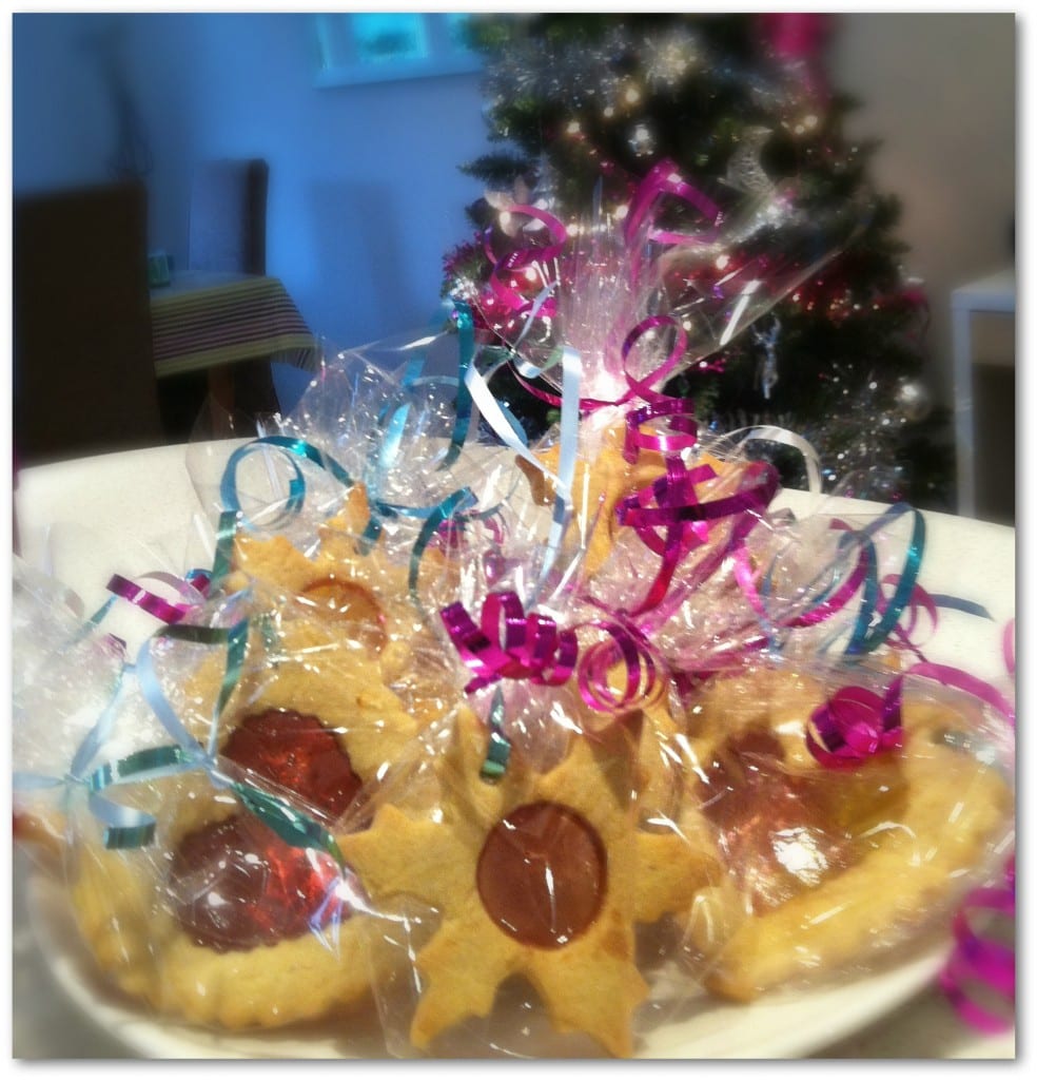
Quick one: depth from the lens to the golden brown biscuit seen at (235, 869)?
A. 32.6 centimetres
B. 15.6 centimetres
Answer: A
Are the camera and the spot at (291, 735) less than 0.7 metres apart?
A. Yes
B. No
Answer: A
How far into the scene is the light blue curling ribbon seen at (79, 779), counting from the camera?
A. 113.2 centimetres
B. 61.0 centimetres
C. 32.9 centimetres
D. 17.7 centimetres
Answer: C
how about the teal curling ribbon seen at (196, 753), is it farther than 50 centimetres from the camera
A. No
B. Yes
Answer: A
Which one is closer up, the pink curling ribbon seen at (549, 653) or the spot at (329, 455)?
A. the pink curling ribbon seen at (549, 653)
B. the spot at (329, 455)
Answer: A
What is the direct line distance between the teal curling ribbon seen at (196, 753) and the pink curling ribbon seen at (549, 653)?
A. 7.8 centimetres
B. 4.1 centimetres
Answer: A
